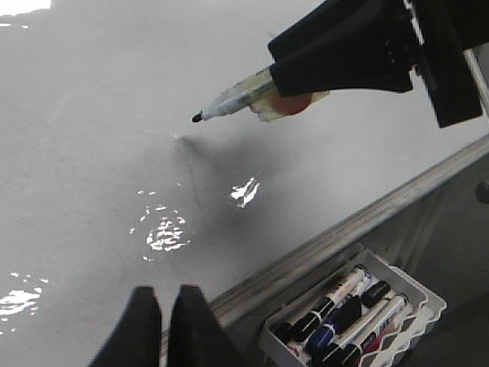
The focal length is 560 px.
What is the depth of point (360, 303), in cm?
59.8
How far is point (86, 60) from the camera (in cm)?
34.1
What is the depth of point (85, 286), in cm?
30.8
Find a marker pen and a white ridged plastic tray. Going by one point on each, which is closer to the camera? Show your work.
Marker pen: at (338, 293), depth ≈ 58.3 cm
White ridged plastic tray: at (428, 304), depth ≈ 64.7 cm
Comparison: 58.3 < 64.7
Answer: marker pen
